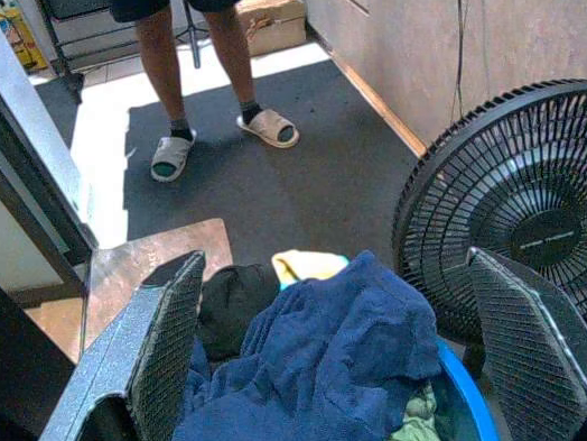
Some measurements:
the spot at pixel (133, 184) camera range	1.411 m
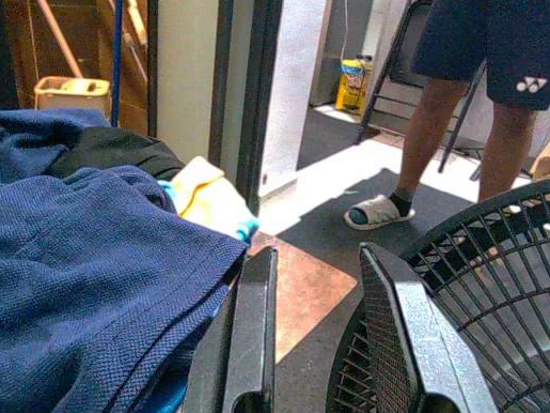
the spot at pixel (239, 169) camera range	1.155 m
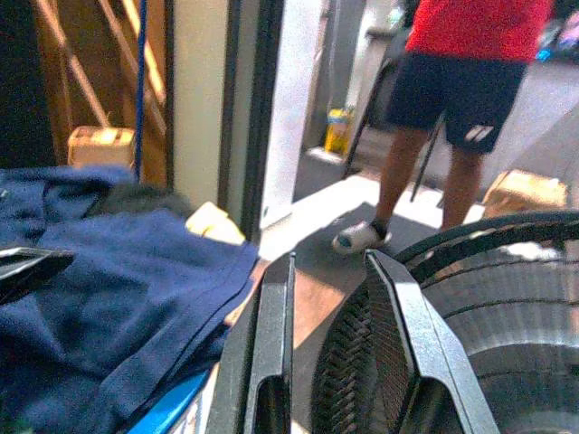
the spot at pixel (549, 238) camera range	0.211 m
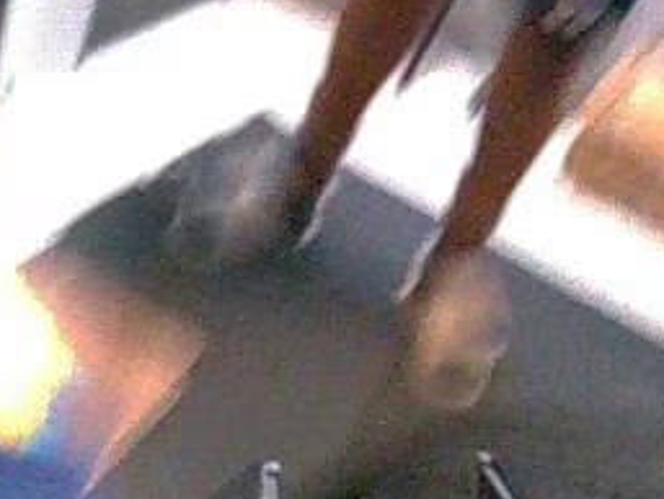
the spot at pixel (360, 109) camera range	1.397 m
